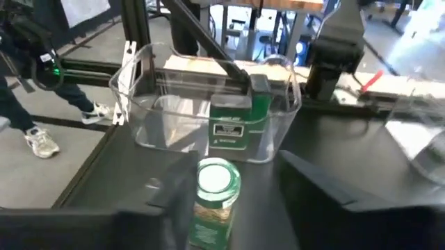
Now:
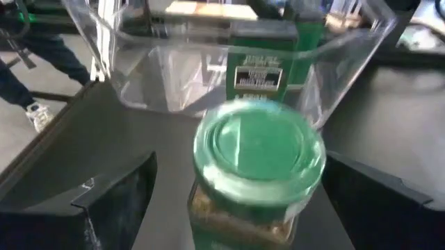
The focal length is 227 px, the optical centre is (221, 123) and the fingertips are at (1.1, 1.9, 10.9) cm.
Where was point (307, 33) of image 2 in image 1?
[260, 99]
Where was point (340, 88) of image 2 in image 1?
[280, 138]
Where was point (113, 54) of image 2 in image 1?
[130, 110]
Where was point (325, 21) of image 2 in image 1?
[272, 92]
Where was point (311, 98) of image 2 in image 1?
[263, 143]
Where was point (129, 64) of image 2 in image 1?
[141, 113]
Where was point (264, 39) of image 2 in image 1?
[231, 108]
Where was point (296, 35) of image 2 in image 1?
[250, 107]
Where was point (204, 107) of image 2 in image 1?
[194, 141]
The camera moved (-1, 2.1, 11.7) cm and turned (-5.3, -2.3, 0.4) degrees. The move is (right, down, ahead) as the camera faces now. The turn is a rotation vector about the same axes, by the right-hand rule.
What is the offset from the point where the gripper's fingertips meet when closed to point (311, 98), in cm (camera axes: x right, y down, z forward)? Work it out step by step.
Same point in image 1: (263, 143)
Lens distortion: small
Without the rotation = (263, 143) rotated by (5.3, 2.3, -0.4) degrees = (272, 122)
Disparity in x = 272 − 311 = -39 px
Pixels from centre = 272 − 221 = 51 px
Depth = (focal length × move right − pixels from centre × move ahead) / disparity = (227 × (-1) − 51 × 11.7) / (-39) = (-227 − 596.7) / (-39) = -823.7 / (-39) = 21.1 cm
Right of the camera = (x − centre x) × depth / focal length = (311 − 221) × 21.1 / 227 = 8.4 cm
Down from the camera = (y − centre y) × depth / focal length = (98 − 123) × 21.1 / 227 = -2.3 cm
Offset = (right, down, depth) − fingertips = (8.4, -2.3, 21.1) − (1.1, 1.9, 10.9) = (7.3, -4.2, 10.2) cm
Between the fingers? no
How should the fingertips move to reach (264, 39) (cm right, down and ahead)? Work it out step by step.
Same point in image 1: (231, 108)
Lens distortion: small
Without the rotation = (231, 108) rotated by (5.3, 2.3, -0.4) degrees = (240, 87)
Disparity in y = 87 − 39 = 48 px
Pixels from centre = 87 − 123 = -36 px
Depth = (focal length × move down − pixels from centre × move ahead) / disparity = (227 × 2.1 − (-36) × 11.7) / 48 = (476.7 − (-421.2)) / 48 = 897.9 / 48 = 18.7 cm
Right of the camera = (x − centre x) × depth / focal length = (264 − 221) × 18.7 / 227 = 3.5 cm
Down from the camera = (y − centre y) × depth / focal length = (39 − 123) × 18.7 / 227 = -6.9 cm
Offset = (right, down, depth) − fingertips = (3.5, -6.9, 18.7) − (1.1, 1.9, 10.9) = (2.4, -8.8, 7.8) cm
Between the fingers? no
